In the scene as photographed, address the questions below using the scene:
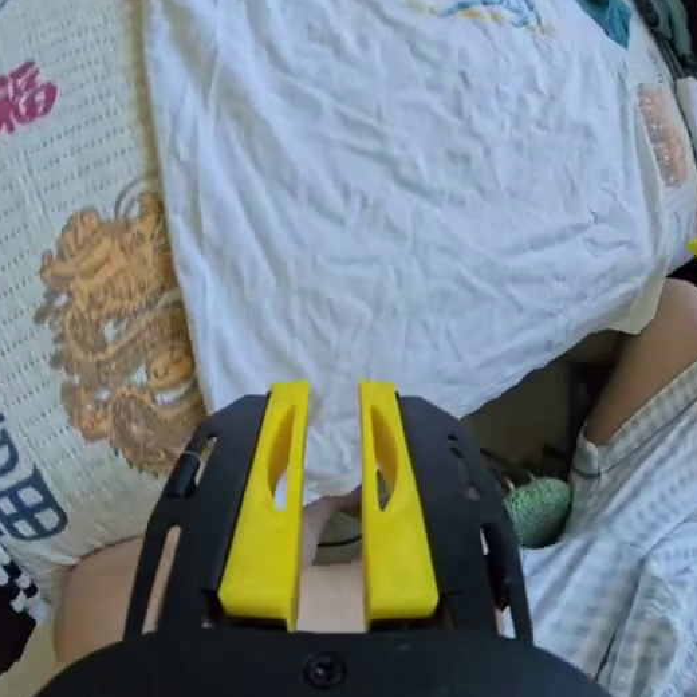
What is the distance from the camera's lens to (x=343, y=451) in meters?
0.311

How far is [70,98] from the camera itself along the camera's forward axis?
7.68 inches

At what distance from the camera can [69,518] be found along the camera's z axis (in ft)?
0.749

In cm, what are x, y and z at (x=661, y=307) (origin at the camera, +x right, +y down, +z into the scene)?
(53.4, -7.9, 51.3)

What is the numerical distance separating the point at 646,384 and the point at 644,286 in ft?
0.519

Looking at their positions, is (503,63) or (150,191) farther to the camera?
(503,63)

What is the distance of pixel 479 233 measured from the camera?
0.328m

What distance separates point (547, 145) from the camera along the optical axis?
354 mm

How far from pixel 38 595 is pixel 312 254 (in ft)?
1.244

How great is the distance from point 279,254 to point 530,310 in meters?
0.263

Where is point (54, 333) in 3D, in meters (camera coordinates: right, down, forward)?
(-0.204, -0.014, 0.214)

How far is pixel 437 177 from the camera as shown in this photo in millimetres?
306

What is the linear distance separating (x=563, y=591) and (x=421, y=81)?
1.636 ft

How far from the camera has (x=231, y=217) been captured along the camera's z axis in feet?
0.826

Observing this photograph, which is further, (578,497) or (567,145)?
(578,497)

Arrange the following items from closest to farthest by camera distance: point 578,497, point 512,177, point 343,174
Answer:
1. point 343,174
2. point 512,177
3. point 578,497

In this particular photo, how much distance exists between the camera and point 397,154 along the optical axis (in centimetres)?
29.0

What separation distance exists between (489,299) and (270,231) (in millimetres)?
210

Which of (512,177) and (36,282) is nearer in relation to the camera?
(36,282)

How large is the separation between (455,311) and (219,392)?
0.691ft

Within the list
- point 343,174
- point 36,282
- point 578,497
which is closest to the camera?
point 36,282

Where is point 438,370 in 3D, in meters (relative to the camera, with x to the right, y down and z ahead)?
(0.082, 0.019, 0.334)

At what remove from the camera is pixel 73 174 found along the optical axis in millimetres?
208
